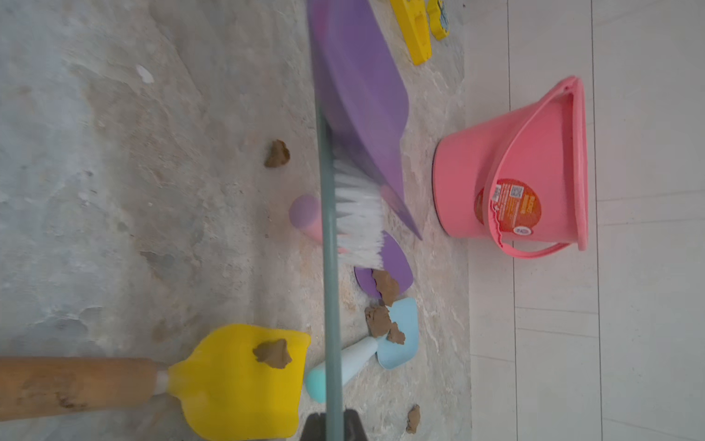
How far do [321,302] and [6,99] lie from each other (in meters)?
0.228

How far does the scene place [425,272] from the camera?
46.8cm

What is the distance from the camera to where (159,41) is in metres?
0.188

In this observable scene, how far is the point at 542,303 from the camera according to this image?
58.0cm

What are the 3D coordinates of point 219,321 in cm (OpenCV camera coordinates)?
(-8.9, 6.3, 19.9)

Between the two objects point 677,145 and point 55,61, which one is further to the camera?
point 677,145

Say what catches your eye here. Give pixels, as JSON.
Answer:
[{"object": "white bristles", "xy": [358, 212]}]

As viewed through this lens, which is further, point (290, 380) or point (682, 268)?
point (682, 268)

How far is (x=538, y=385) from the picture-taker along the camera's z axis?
1.894ft

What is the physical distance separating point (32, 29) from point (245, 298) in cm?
17.1

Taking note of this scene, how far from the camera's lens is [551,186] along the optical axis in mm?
396

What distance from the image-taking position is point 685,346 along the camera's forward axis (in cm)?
47.9

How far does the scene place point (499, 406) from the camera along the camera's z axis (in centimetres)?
61.0

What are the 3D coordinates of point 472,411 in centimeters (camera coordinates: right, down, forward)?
(24.4, 36.8, 63.5)

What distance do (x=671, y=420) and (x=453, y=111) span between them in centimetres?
56.3

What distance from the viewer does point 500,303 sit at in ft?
2.024

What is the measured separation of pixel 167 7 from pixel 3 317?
0.590 ft

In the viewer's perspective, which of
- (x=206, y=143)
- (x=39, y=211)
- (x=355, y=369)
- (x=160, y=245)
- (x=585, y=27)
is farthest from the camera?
(x=585, y=27)
